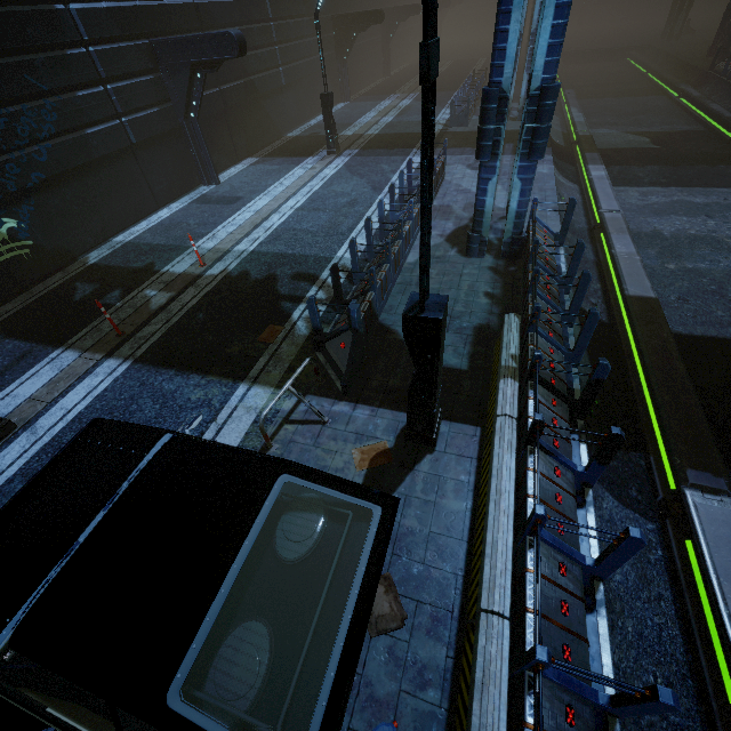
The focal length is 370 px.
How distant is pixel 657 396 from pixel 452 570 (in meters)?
4.99

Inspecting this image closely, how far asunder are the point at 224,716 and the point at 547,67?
32.6 feet

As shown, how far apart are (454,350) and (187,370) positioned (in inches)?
217

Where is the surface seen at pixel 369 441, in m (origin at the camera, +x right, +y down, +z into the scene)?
(0.07, 1.24, 5.97)

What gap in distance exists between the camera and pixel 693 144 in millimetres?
17688

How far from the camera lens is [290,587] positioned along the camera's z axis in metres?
2.86

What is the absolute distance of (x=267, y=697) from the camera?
2406 millimetres

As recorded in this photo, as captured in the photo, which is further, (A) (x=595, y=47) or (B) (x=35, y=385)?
(A) (x=595, y=47)

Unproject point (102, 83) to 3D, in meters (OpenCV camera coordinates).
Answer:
(-8.68, -9.29, 12.05)

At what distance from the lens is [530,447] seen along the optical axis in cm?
481

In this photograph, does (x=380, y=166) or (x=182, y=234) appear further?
(x=380, y=166)

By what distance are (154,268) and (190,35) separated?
8.54 m

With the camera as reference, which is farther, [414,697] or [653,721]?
[653,721]

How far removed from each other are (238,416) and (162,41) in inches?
583

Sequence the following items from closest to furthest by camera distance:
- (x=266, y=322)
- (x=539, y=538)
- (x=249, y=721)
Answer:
(x=249, y=721), (x=539, y=538), (x=266, y=322)

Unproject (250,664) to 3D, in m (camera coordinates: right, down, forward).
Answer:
(-0.78, 2.02, 2.47)

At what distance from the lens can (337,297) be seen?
8188 mm

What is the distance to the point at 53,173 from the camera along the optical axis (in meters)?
10.9

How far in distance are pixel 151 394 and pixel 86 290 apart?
18.7 ft

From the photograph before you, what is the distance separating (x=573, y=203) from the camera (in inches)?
354

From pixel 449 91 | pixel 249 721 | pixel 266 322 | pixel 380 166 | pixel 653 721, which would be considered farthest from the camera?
pixel 449 91

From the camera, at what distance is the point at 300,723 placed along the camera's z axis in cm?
230

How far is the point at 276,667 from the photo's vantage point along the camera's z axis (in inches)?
98.9
